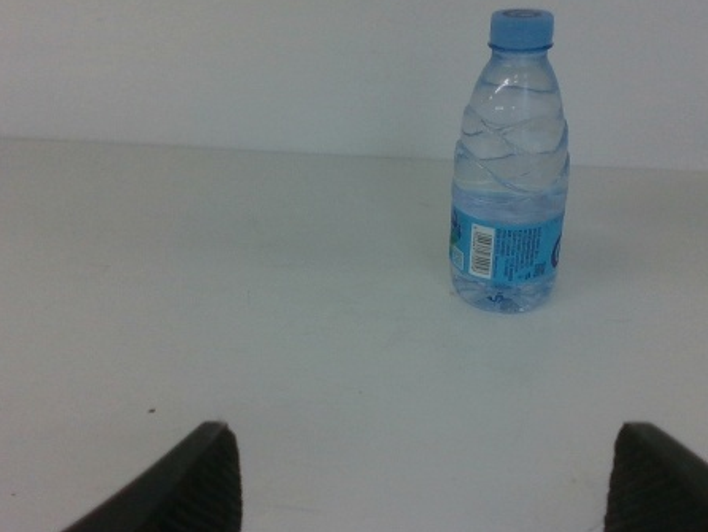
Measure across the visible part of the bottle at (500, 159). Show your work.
Actual size ≈ 6.1 cm
Endpoints: (454, 156), (568, 164)
Apparent size = √((568 − 454)² + (164 − 156)²) = 114 px
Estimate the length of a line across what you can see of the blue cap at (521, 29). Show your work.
Actual size ≈ 3.0 cm
Endpoints: (491, 29), (553, 29)
Apparent size = 553 − 491 = 62 px
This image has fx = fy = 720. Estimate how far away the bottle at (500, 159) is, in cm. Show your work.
Depth = focal length × actual size / apparent size = 720 × 6.1 / 114 = 38.5 cm
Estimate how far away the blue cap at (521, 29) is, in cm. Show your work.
Depth = focal length × actual size / apparent size = 720 × 3.0 / 62 = 34.8 cm
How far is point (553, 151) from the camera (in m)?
0.377
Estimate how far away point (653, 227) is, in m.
0.527
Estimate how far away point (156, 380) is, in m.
0.374
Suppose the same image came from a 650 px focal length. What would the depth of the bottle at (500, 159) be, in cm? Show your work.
Depth = focal length × actual size / apparent size = 650 × 6.1 / 114 = 34.8 cm
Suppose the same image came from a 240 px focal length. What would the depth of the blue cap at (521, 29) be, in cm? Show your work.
Depth = focal length × actual size / apparent size = 240 × 3.0 / 62 = 11.6 cm
